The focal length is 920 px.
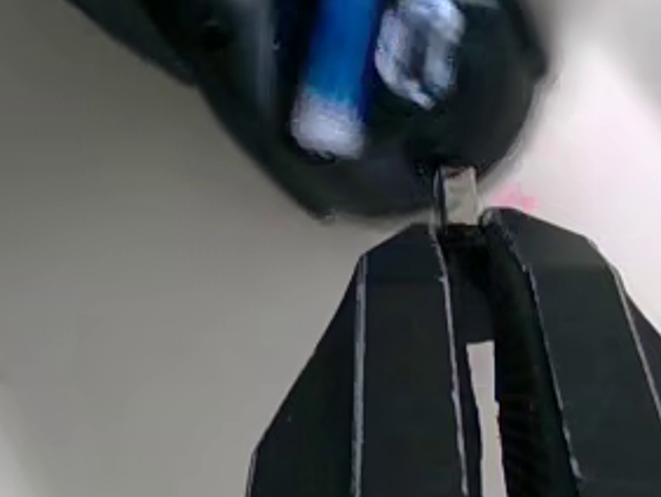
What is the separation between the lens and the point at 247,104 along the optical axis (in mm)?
158

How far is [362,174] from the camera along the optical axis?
6.19 inches

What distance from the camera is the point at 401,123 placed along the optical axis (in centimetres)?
15.2

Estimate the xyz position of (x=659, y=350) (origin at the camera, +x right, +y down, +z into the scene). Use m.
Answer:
(0.025, 0.008, 0.071)

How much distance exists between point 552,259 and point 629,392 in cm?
1.6

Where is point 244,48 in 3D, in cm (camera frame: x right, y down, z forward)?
(-1.4, -3.4, 15.5)

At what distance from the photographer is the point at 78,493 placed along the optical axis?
19.0cm

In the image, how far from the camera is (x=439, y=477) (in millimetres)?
61

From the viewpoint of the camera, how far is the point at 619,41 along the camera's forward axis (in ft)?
0.543

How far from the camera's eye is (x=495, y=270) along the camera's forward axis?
8.4cm

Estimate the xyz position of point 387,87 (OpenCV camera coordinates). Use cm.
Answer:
(0.9, -2.7, 15.1)

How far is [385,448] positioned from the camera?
6.4 centimetres

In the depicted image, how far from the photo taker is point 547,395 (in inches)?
2.70
